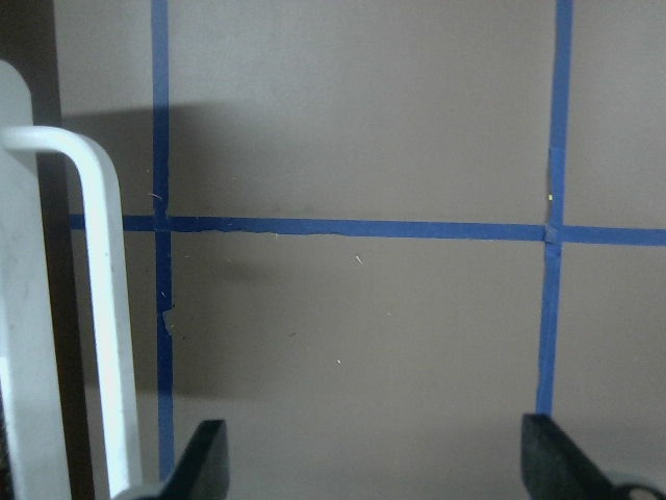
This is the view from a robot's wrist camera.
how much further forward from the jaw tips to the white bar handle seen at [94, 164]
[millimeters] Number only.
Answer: 11
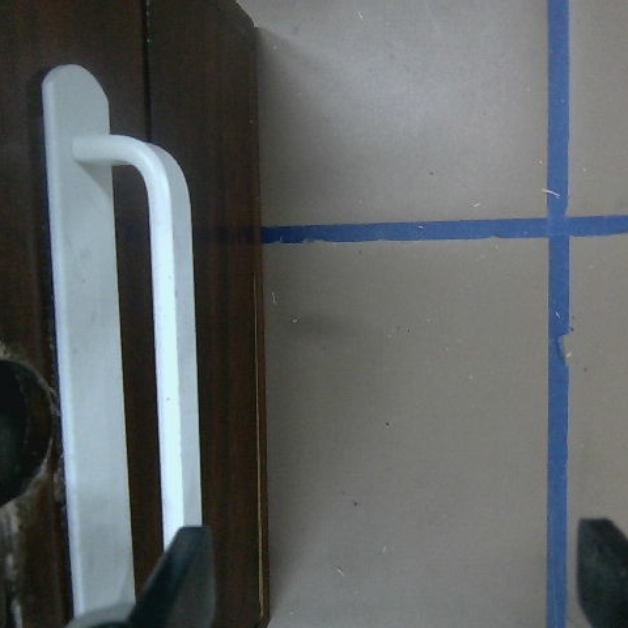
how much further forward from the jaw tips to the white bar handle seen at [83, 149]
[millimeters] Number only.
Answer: 26
